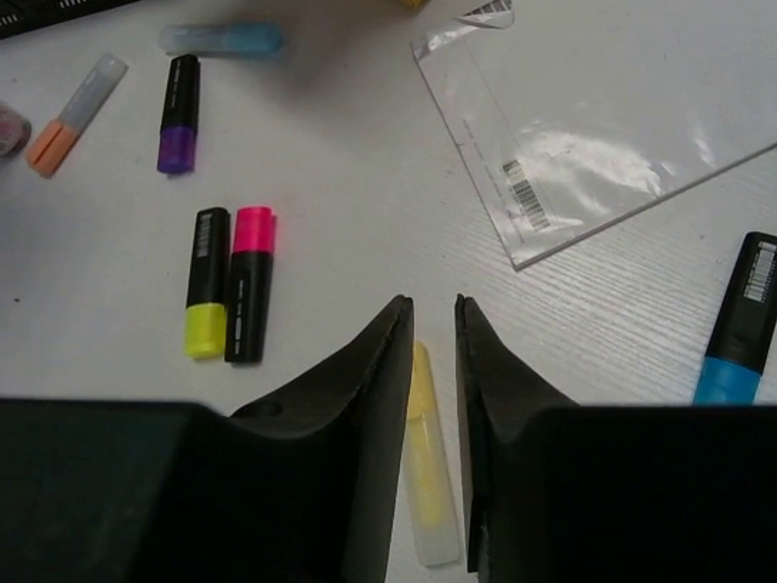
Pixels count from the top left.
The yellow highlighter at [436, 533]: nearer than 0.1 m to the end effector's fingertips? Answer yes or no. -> No.
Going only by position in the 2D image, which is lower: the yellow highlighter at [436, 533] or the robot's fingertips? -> The yellow highlighter at [436, 533].
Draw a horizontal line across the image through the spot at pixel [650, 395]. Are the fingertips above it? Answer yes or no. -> Yes.
